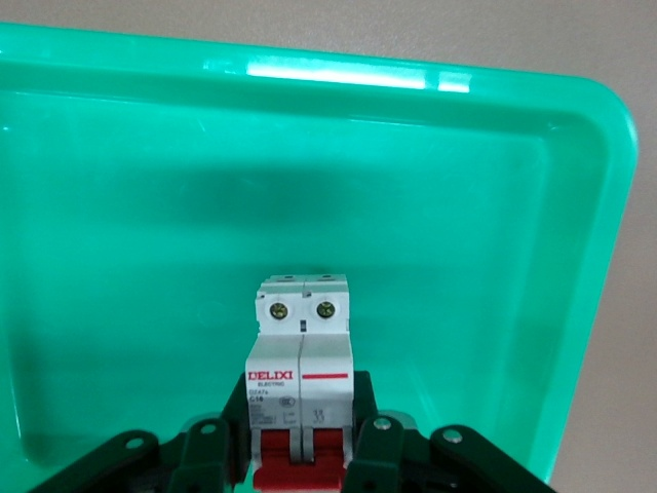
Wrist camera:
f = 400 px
Judging by eye, the point at (120,230) is 20.1 cm from the camera.
Measured from the camera, the closer of the point at (257,88) and the point at (379,319) is the point at (257,88).
Taking depth into account, the point at (508,311) and the point at (379,319) are 7.2 cm apart.
Compared with the point at (20,131), the point at (508,311) is farther from the lens by 3.4 cm.
